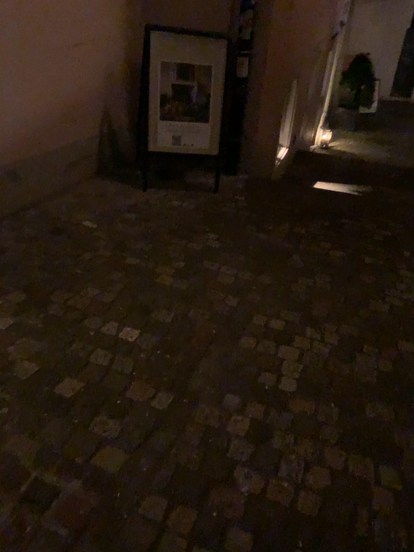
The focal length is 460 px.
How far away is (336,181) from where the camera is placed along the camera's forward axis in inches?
174

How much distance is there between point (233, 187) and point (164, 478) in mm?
2873

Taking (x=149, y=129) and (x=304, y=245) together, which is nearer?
(x=304, y=245)

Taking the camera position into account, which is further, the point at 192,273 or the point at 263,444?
the point at 192,273

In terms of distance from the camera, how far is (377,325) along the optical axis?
2273mm

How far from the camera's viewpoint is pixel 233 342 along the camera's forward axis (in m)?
2.06

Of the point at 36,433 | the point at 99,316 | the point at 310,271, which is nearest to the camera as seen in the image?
the point at 36,433

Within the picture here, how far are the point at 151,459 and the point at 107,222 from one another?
6.01 feet

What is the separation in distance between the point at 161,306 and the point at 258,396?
703 millimetres

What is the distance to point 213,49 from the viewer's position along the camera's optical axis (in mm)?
3375

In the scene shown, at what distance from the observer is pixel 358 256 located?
2963 mm

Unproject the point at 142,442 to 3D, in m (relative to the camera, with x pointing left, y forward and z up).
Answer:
(0.21, 1.54, -0.58)

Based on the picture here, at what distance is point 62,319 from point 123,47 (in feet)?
8.23

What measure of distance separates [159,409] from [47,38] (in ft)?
7.67

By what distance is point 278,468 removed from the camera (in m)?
1.48

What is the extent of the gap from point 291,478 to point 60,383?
890mm

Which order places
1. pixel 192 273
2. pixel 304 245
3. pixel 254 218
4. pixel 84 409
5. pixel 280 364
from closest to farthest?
pixel 84 409, pixel 280 364, pixel 192 273, pixel 304 245, pixel 254 218

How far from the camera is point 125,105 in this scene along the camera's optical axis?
3.73m

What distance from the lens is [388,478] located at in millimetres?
1474

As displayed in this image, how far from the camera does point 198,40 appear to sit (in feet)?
11.0

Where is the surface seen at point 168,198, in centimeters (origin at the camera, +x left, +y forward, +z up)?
(29, 351, 55)

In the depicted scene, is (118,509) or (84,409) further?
(84,409)

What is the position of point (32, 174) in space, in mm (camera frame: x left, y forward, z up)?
(1119, 2949, 614)
